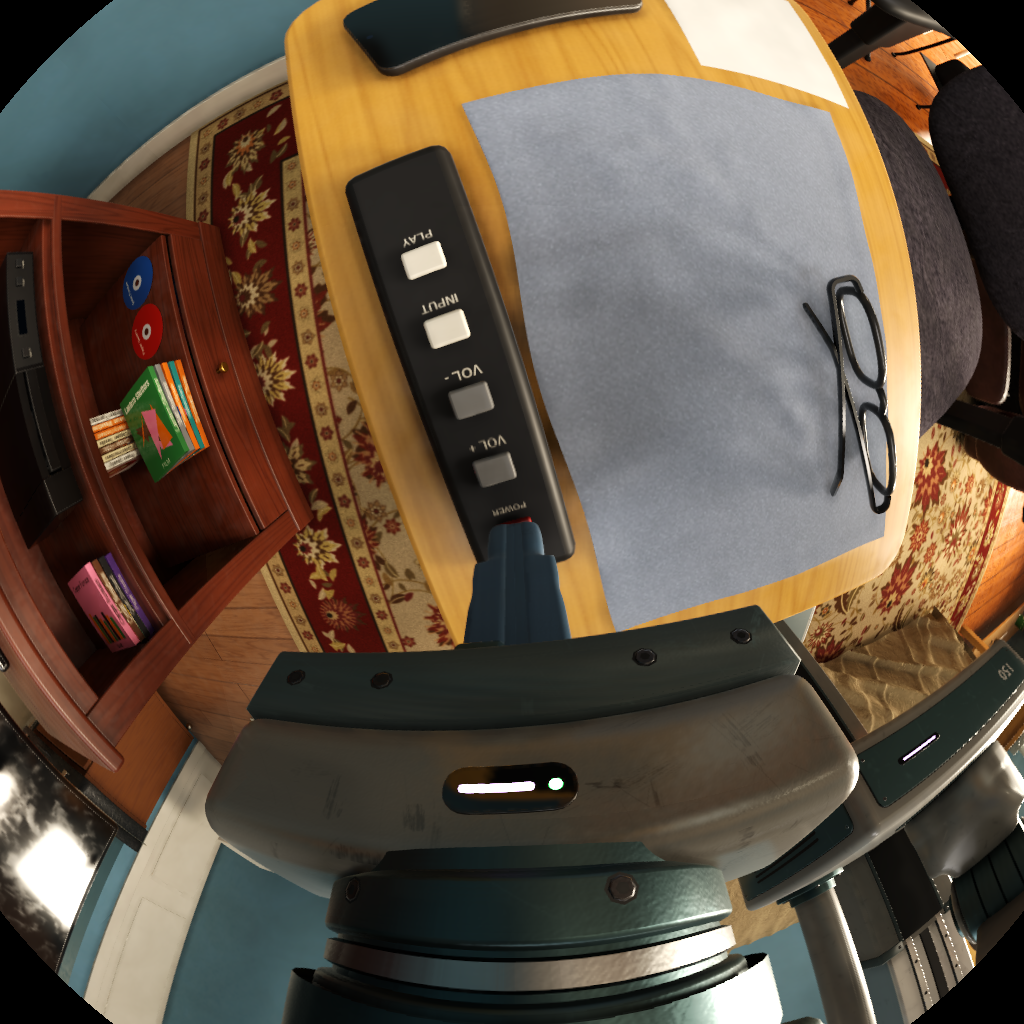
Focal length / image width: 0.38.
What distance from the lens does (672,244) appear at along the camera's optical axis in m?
0.138

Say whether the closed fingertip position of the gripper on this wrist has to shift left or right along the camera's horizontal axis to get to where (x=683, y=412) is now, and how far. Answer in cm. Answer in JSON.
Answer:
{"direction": "right", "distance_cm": 8.0}

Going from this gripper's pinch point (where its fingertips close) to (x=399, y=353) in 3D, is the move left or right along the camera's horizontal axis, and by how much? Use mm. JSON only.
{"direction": "left", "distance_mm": 47}

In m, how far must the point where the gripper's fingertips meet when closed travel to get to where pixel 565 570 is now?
0.052

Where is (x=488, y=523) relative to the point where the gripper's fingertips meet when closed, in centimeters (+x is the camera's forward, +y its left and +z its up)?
(0.8, 1.2, 0.8)

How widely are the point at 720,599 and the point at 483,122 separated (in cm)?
28.9

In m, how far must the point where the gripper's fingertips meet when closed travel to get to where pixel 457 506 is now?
0.031

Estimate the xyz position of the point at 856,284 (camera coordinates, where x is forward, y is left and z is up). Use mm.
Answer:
(109, -161, 106)

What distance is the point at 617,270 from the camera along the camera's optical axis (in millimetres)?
144

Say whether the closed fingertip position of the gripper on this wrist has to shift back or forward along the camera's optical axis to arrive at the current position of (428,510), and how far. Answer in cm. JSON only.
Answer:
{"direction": "forward", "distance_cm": 2.8}

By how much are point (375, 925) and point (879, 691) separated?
1.678m

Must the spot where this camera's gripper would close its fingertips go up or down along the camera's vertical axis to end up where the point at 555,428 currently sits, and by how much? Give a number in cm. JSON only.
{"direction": "up", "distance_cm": 5.1}

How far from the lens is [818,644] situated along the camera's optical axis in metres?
1.099

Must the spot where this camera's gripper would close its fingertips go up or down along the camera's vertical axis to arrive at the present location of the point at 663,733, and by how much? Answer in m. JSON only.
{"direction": "down", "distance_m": 0.020}

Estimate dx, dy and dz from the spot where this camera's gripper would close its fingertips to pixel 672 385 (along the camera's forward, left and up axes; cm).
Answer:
(0.2, -7.3, 7.2)

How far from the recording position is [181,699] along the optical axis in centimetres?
128.7

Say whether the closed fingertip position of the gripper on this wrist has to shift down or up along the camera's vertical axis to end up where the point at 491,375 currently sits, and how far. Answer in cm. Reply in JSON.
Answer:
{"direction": "up", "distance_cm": 6.7}

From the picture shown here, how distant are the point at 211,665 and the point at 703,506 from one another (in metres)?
1.726

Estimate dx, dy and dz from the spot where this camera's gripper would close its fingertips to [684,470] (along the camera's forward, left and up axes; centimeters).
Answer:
(1.9, -8.4, 3.4)

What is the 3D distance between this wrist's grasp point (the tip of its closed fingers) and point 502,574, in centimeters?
4.1
